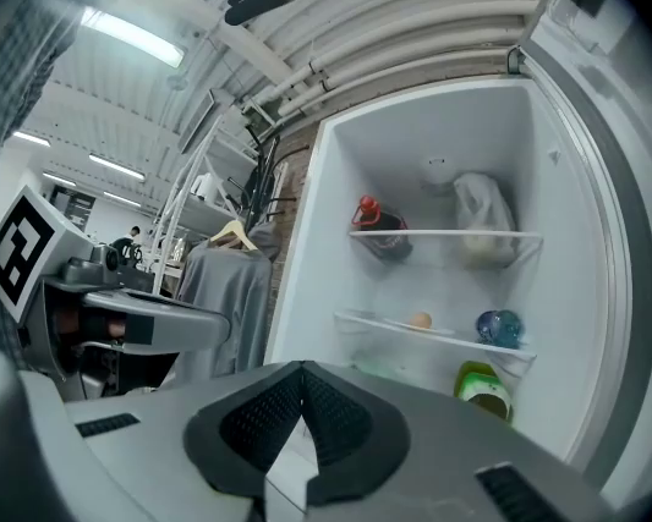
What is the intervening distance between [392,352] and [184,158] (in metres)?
3.64

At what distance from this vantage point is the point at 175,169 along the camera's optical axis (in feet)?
8.33

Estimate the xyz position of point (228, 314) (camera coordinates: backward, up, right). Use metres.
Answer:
(-0.521, -0.170, -0.311)

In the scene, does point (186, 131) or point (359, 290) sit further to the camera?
point (186, 131)

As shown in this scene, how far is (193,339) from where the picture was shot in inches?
3.97

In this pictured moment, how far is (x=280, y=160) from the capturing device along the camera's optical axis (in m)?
0.74

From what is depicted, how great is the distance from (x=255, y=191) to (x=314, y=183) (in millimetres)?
457

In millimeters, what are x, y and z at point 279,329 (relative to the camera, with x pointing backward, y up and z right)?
(-303, -121, -81)

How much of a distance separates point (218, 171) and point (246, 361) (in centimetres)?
131.1

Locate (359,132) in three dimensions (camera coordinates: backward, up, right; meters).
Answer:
(-0.376, 0.289, 0.080)

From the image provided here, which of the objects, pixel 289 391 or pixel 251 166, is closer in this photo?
pixel 289 391

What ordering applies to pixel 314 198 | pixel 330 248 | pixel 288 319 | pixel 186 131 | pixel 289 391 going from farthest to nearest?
1. pixel 186 131
2. pixel 330 248
3. pixel 314 198
4. pixel 288 319
5. pixel 289 391

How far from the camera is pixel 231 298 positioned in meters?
0.54

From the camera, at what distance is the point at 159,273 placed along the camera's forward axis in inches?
25.03

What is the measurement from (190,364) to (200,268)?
0.38m

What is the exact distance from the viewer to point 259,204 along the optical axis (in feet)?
2.31

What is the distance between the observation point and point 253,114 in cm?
140.0

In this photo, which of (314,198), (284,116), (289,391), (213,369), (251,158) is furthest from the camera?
(284,116)

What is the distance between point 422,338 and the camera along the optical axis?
1.687 feet

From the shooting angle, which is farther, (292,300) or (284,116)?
(284,116)

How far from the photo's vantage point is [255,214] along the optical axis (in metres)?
0.69

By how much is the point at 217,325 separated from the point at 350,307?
1.305ft

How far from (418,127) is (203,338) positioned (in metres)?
0.48
